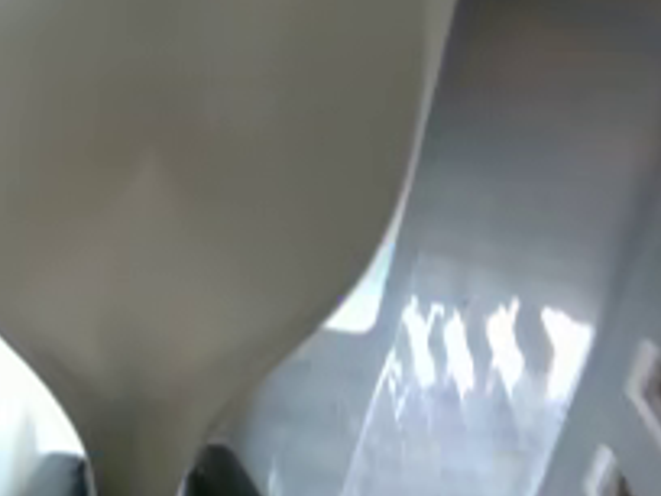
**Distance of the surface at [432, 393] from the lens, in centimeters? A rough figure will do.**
The camera is 13cm from the surface at [432, 393].

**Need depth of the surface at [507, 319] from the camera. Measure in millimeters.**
It's roughly 124mm from the lens.

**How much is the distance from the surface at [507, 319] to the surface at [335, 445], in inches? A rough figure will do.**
My estimate is 1in.

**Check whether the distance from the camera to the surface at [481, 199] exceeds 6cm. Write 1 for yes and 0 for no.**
1

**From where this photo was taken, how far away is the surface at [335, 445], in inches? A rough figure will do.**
Estimated at 5in.

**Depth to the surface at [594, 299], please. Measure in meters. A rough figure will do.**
About 0.12m from the camera.

